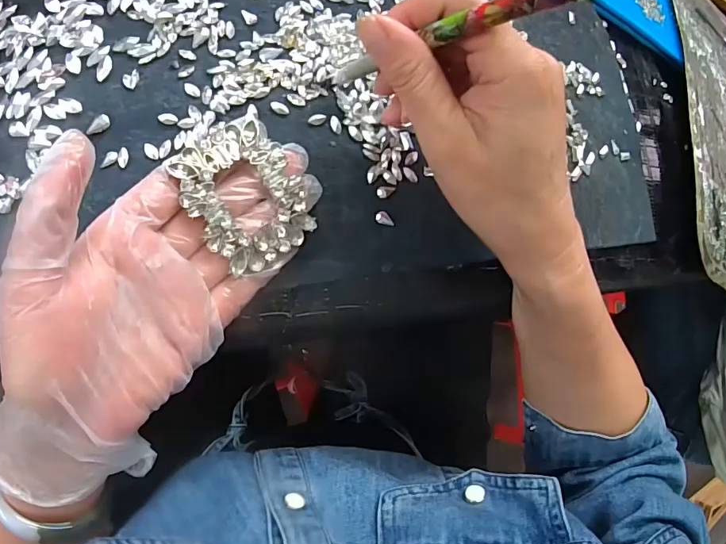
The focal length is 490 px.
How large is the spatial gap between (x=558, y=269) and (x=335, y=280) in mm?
107

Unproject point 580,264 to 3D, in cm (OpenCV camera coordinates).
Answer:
(10.3, -0.6, 21.2)

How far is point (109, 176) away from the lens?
0.21 meters

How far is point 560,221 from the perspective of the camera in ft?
0.64

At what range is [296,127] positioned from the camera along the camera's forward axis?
9.24 inches

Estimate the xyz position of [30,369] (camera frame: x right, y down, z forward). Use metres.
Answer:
(-0.112, 0.032, 0.136)

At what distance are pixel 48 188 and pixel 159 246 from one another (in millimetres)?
58

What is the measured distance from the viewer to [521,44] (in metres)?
0.16

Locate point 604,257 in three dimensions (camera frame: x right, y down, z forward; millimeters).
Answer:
(162, -13, 294)

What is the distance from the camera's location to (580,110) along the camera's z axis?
292 millimetres

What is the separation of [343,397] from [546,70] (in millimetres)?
367

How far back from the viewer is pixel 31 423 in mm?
143

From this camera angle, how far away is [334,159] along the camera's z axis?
240mm

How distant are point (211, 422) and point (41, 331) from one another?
0.823 feet

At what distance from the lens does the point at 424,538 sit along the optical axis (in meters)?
0.21

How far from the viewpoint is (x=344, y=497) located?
0.24 metres
